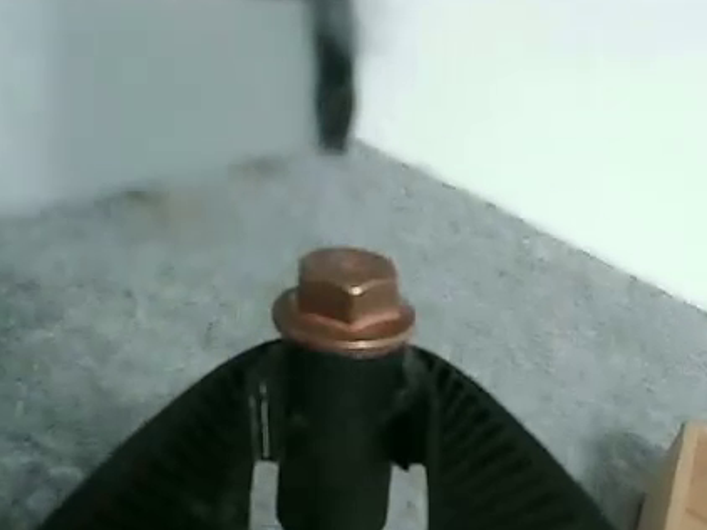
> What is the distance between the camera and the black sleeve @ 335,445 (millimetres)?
110
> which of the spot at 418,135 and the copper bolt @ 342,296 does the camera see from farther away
spot at 418,135
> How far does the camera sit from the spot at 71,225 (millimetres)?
363
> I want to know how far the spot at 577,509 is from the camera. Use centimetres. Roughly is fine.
9
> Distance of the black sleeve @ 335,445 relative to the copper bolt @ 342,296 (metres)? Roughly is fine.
0.02
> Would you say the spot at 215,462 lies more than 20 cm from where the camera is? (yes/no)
No.
